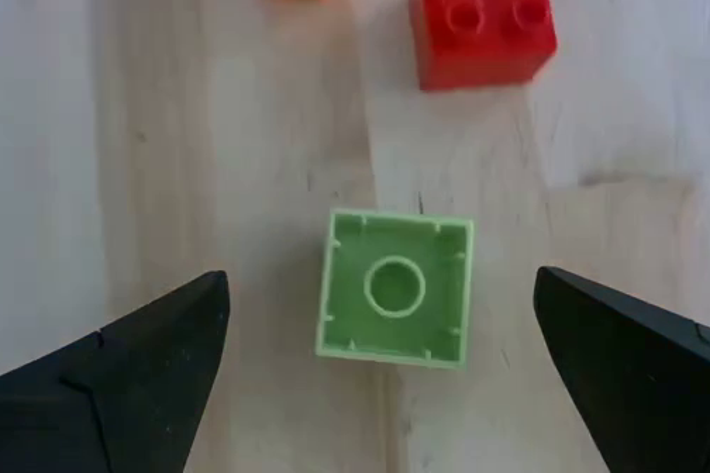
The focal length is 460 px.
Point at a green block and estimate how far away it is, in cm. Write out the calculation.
Location: (397, 255)
Edges: (322, 282), (470, 294)
Span in pixels = √((470 − 322)² + (294 − 282)²) = 148 px
Actual span ≈ 3.2 cm
Distance from the camera = focal length × actual span ÷ span in pixels = 460 × 3.2 ÷ 148 = 9.9 cm
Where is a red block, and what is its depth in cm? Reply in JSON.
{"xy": [479, 6], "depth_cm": 11.4}
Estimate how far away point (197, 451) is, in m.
0.117
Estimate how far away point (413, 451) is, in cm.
11.6
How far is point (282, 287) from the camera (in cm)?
12.3
